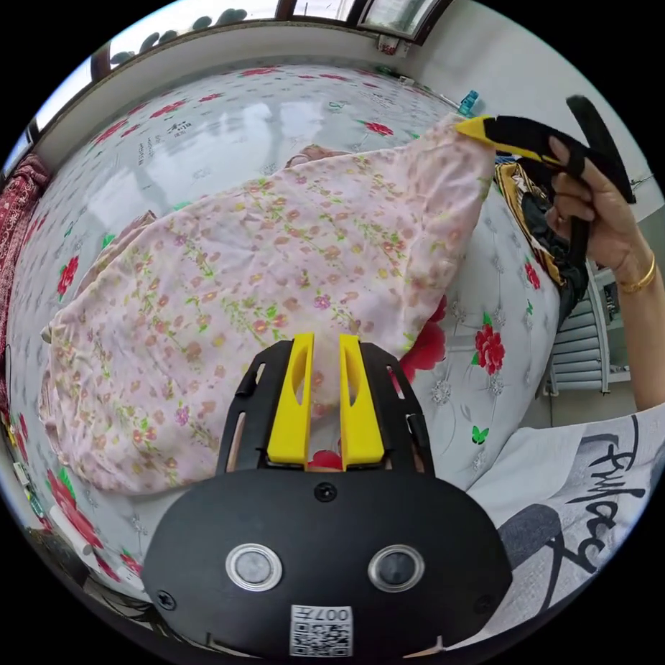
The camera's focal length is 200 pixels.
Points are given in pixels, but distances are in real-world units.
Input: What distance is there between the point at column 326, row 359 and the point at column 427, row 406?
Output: 161 millimetres
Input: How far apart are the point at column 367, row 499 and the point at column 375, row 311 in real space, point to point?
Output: 200 millimetres
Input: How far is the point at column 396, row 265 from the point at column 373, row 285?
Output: 51 millimetres
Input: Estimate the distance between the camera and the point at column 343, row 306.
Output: 222 millimetres
